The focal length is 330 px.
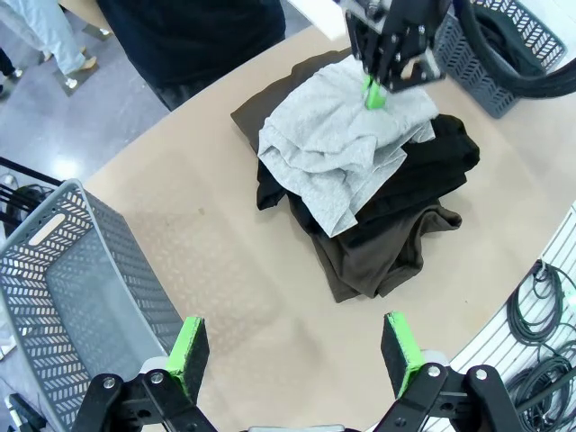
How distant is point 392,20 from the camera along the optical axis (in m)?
0.215

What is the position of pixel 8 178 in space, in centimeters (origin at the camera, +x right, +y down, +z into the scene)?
(-177.7, -25.4, 151.3)

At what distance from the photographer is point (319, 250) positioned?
438mm

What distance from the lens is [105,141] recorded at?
5.064ft

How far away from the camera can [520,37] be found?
38.5cm

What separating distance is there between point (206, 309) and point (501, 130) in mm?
586

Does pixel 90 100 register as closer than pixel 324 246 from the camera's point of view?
No

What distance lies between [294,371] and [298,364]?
0.012 m

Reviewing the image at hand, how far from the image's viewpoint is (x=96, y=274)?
0.461 m

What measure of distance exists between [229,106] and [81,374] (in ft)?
1.680

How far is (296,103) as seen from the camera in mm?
400

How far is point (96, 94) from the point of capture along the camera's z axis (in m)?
1.632

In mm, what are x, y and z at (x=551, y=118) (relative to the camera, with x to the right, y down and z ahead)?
(547, -207, 487)

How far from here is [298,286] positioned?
0.447m

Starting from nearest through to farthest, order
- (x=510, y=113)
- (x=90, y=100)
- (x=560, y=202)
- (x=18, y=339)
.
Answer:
(x=18, y=339), (x=560, y=202), (x=510, y=113), (x=90, y=100)

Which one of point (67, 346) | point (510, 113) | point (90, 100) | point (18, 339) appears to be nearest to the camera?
point (18, 339)

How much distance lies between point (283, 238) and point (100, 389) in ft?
1.272

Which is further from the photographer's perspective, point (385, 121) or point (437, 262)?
point (437, 262)

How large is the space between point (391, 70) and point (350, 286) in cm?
26.0

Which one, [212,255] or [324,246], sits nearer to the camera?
[324,246]

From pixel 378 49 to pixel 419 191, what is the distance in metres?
0.171

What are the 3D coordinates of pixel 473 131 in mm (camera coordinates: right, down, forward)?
(325, -150, 486)

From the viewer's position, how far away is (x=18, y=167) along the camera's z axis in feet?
3.446
